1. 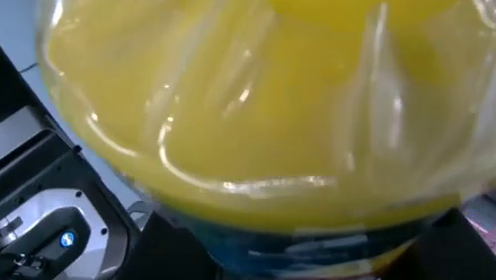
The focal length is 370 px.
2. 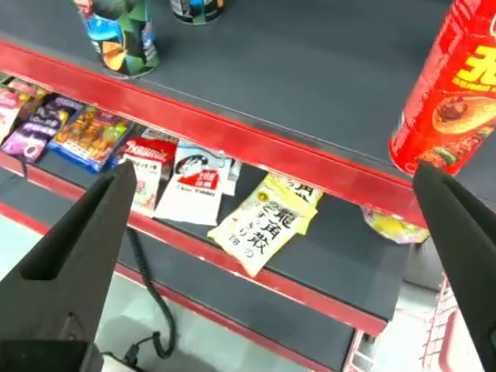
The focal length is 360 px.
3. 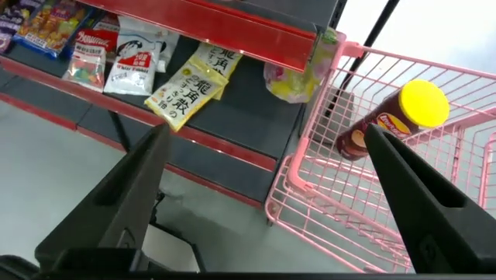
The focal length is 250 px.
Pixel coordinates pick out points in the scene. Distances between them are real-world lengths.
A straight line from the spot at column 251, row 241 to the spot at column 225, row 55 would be 746 millimetres long.
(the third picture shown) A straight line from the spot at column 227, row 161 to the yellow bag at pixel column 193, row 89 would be 430 millimetres long.
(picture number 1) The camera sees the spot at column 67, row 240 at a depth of 435 millimetres.
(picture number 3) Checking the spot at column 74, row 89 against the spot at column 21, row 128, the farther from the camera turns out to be the spot at column 21, row 128.
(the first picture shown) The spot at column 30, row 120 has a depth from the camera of 488 millimetres.
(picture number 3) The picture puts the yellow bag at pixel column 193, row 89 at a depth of 673 millimetres.
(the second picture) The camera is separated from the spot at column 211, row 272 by 1124 millimetres.
